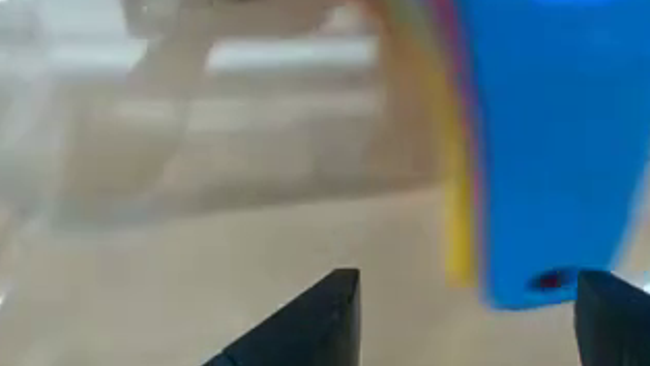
the depth at pixel x=292, y=180? Answer: 8.0in
Camera-to-pixel x=5, y=362 range? Answer: 9.0in
How far back from the lens is pixel x=121, y=187? Answer: 7.9in
How far is pixel x=410, y=183 from where the picture was taken? Answer: 8.0in
Calculate the distance from pixel x=121, y=187 to pixel x=230, y=228. Answer: 1.3in
depth of pixel x=301, y=273 Answer: 8.6in
Report the depth value at pixel x=326, y=201. Answer: 8.1in
So how far away from us is pixel x=230, y=228 in this picture? Answer: 8.2in
